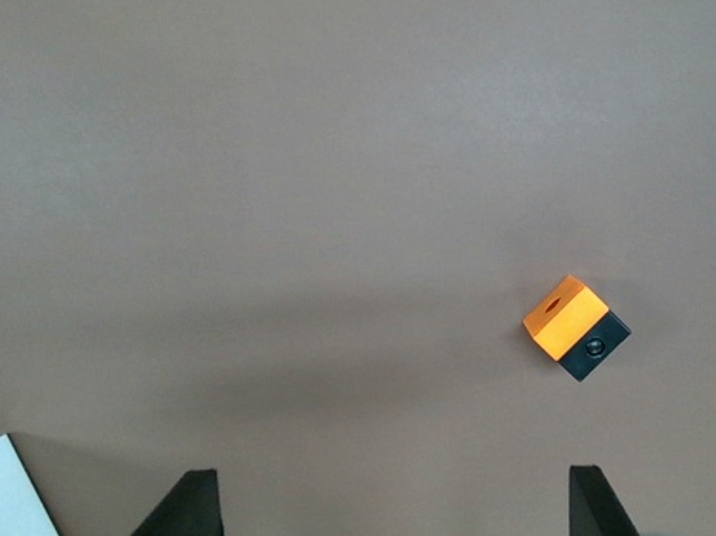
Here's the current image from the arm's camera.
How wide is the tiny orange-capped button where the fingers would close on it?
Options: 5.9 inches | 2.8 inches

2.8 inches

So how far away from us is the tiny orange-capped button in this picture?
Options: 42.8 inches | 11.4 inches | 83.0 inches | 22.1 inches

22.1 inches

